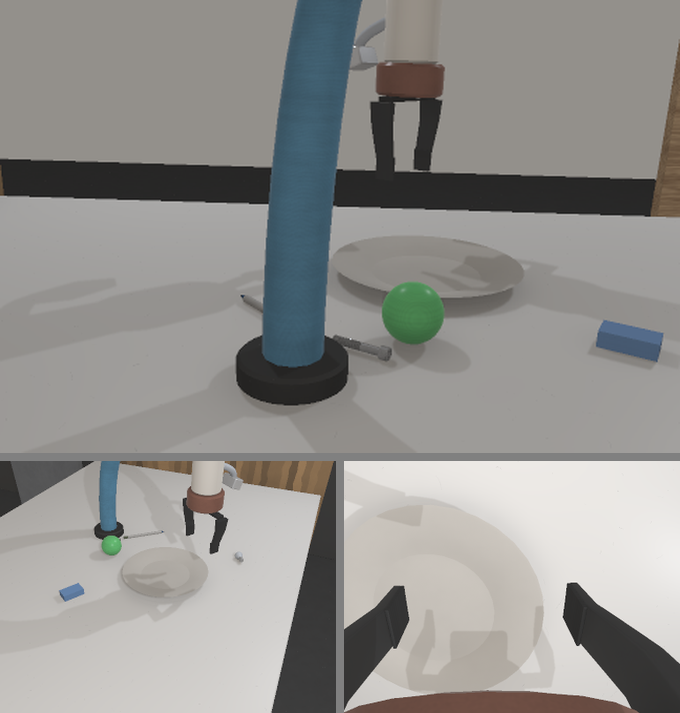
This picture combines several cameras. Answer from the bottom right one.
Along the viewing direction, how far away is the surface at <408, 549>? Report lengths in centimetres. 22.6 cm
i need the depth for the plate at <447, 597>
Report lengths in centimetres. 25.2 cm
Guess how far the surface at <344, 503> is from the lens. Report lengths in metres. 0.206 m
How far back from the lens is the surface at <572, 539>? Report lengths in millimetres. 242 mm
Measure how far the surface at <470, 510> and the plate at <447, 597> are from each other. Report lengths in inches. 3.4 in
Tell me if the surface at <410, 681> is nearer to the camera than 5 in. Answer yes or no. no
